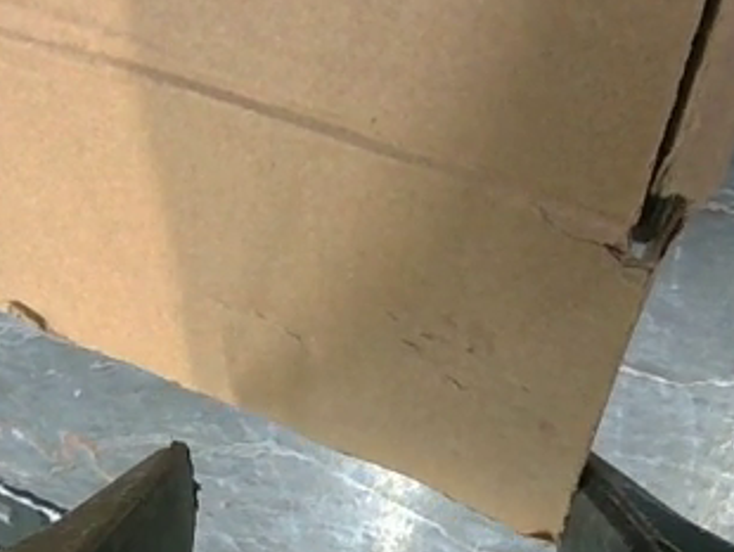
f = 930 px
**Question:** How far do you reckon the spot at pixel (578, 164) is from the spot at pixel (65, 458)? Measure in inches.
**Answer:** 10 in

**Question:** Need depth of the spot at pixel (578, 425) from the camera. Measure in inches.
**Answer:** 5 in

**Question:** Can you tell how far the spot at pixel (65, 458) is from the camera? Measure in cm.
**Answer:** 30 cm

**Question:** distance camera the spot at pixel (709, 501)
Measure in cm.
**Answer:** 19 cm

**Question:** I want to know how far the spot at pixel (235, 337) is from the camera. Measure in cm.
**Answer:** 14 cm

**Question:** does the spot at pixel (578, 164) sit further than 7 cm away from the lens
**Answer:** yes

